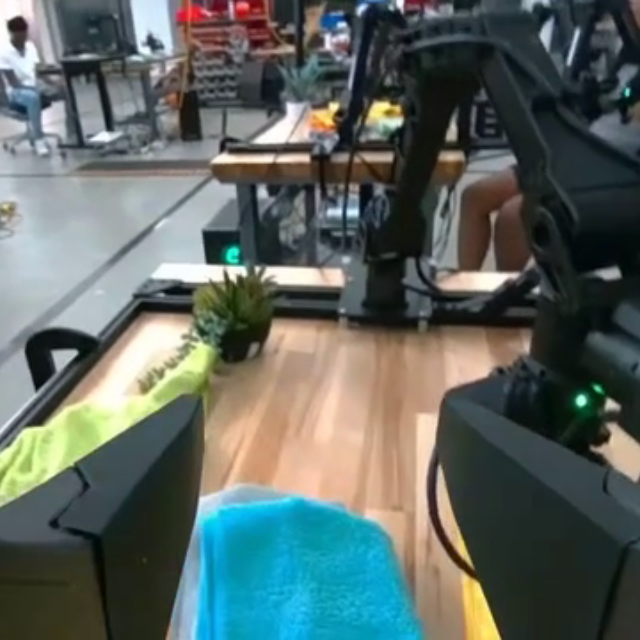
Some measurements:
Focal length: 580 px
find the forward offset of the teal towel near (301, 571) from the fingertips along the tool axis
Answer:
21.4 cm
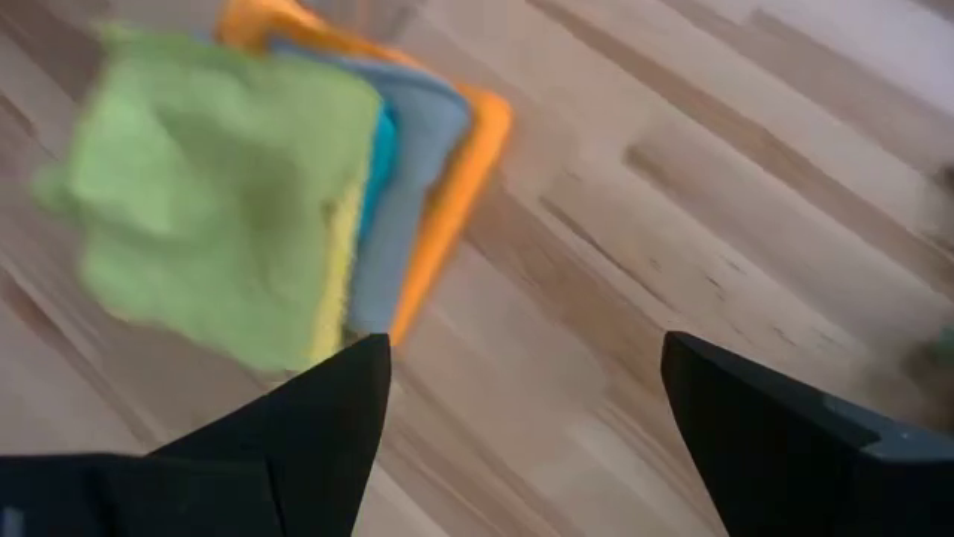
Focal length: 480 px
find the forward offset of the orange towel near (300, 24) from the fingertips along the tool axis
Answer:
21.0 cm
